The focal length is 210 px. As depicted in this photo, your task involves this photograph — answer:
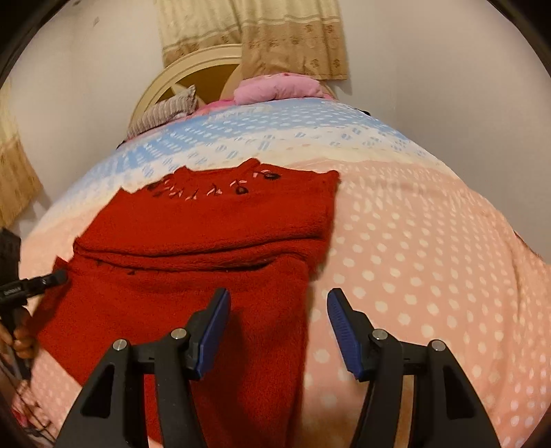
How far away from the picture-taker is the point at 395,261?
0.160 m

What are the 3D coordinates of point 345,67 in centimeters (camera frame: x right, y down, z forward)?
(54.1, -138.1, 123.0)

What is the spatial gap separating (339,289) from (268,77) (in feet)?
5.348

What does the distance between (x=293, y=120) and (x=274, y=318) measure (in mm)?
618

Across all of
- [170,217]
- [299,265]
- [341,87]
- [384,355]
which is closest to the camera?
[384,355]

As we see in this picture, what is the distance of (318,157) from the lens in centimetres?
33.9

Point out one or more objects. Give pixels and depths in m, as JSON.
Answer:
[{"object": "pink pillow", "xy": [276, 88], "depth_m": 1.021}, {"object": "bedspread", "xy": [413, 262], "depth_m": 0.156}, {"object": "striped pillow", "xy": [162, 110], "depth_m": 1.233}]

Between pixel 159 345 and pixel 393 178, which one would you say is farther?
pixel 393 178

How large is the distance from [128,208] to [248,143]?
0.288 m

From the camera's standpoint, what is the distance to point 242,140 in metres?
0.467

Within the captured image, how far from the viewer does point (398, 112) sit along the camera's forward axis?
140.3cm

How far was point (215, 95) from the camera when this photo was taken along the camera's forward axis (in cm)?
140.8

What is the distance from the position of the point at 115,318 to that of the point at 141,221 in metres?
0.151

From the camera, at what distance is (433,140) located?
1095 mm

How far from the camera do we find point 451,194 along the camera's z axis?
0.246m

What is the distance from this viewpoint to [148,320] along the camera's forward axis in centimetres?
12.9

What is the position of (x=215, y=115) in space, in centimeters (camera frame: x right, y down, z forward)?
(-32.1, -63.7, 93.1)

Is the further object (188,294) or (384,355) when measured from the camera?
(188,294)
